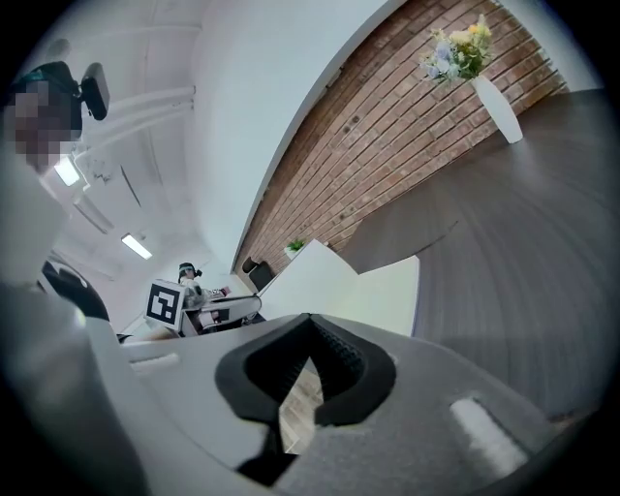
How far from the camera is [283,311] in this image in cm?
26.0

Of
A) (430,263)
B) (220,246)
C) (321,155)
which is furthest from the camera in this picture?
(220,246)

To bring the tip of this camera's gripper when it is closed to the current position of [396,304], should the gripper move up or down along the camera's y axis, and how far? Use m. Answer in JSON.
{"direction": "down", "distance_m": 0.035}

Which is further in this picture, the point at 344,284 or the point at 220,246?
the point at 220,246

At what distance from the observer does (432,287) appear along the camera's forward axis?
166 mm

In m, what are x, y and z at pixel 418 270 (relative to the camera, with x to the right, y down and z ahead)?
(0.177, 0.043, 0.206)

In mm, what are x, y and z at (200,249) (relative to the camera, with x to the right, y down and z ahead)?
(-3203, 146, 3670)

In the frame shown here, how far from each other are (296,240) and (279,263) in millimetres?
830

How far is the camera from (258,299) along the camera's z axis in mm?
251

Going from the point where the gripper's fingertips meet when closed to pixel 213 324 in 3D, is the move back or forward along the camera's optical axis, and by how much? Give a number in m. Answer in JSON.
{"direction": "forward", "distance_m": 0.087}

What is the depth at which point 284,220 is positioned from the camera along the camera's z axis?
1319mm

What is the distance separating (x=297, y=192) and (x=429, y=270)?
3.259ft

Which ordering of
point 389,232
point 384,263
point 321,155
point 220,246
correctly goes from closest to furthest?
point 384,263, point 389,232, point 321,155, point 220,246

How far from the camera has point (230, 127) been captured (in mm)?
873

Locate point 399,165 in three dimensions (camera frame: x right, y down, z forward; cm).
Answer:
(42.4, -37.8, 58.6)

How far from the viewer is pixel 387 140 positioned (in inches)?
21.93

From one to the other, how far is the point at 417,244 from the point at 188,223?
451.9 centimetres

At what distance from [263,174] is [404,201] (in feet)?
2.936

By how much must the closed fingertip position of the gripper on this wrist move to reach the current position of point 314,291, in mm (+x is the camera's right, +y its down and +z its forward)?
(15, 46, 196)

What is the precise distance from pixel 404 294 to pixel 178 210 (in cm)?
392.7

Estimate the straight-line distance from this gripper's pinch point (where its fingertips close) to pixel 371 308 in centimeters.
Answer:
16.8

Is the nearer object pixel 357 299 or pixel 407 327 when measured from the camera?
pixel 407 327

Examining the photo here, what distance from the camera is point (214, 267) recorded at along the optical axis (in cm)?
376.4

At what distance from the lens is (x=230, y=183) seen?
1283 millimetres

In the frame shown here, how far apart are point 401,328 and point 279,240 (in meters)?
1.486

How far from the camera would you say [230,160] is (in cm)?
108.8
